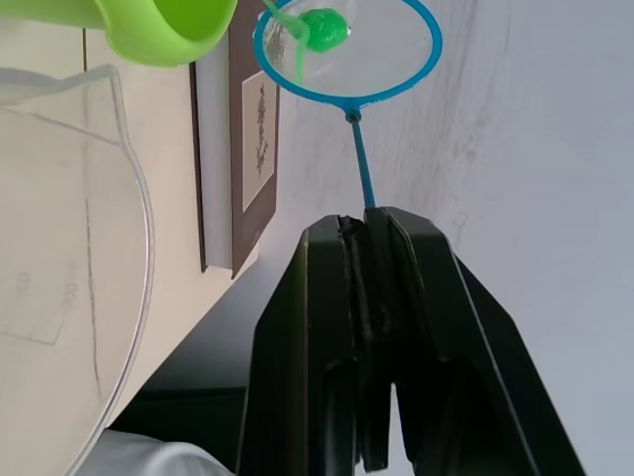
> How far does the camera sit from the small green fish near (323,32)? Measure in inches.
6.9 inches
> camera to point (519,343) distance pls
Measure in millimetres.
64 millimetres
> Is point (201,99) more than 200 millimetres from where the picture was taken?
yes
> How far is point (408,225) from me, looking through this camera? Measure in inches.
3.0 inches
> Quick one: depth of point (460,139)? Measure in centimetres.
63.6 centimetres
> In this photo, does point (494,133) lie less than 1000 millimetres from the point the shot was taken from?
yes
